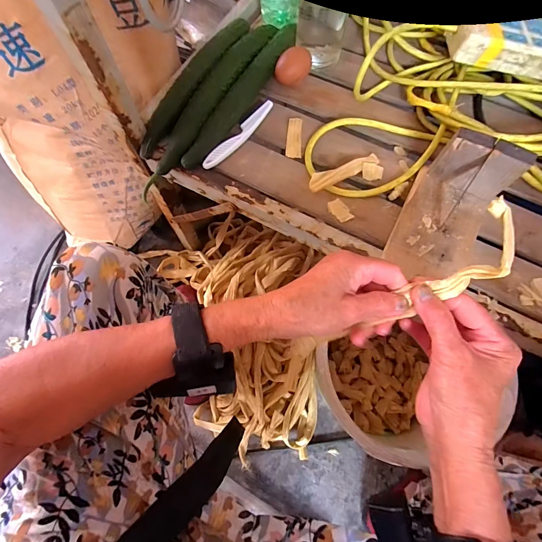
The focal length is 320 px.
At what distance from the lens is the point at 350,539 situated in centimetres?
28.3

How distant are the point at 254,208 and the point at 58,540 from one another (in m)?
0.35

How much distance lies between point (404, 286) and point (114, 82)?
1.196 feet

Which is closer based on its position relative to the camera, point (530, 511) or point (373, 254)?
point (530, 511)

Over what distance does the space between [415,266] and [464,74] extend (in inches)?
11.43

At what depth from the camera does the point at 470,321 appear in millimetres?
246

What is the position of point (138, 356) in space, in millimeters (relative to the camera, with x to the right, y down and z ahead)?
(-94, 61, 228)

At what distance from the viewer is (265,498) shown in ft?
1.89

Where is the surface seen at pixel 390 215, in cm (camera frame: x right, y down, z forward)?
(14.8, -6.9, 39.9)

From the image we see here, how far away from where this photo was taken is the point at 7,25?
0.36 metres

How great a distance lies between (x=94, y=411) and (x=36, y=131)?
47.3 centimetres

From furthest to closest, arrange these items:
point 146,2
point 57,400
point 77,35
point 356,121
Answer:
point 356,121
point 146,2
point 77,35
point 57,400

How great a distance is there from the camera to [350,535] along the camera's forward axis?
28.4 cm

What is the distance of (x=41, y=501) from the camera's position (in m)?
0.25

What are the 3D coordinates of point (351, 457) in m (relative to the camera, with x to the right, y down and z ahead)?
(0.157, 0.362, 0.624)

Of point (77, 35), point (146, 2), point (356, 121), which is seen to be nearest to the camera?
point (77, 35)

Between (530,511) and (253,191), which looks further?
(253,191)

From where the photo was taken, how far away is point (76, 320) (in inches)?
10.65

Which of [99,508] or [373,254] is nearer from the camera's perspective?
[99,508]

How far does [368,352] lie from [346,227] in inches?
12.63

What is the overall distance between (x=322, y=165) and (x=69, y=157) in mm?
421

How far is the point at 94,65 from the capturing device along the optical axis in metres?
0.32

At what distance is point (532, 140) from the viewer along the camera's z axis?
394 mm
